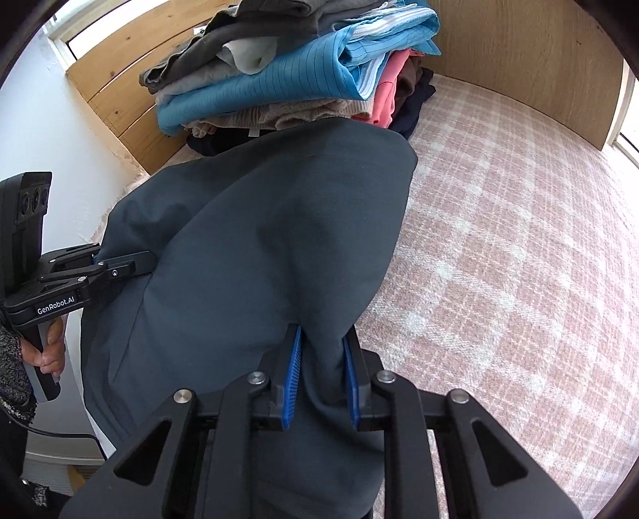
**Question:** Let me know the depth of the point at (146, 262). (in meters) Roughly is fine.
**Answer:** In camera coordinates, the point at (146, 262) has a depth of 0.17 m.

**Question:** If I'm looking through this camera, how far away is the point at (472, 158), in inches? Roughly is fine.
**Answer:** Measured from the camera, the point at (472, 158) is 8 in away.

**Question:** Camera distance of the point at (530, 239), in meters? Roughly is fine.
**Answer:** The estimated depth of the point at (530, 239) from the camera is 0.15 m.

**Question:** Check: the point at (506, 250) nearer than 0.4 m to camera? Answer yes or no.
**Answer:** yes

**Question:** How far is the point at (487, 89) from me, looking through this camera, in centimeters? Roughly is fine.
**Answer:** The range from the camera to the point at (487, 89) is 26 cm.

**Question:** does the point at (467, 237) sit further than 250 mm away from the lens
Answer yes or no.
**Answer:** no

